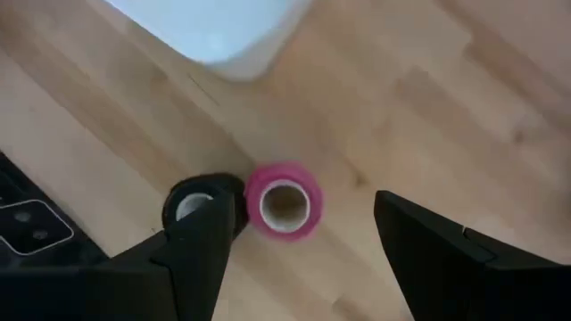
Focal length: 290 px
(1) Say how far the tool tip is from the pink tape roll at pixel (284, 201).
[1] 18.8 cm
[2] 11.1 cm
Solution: [2] 11.1 cm
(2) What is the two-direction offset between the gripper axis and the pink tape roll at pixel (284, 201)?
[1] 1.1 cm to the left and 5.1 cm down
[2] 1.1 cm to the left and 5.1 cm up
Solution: [1] 1.1 cm to the left and 5.1 cm down
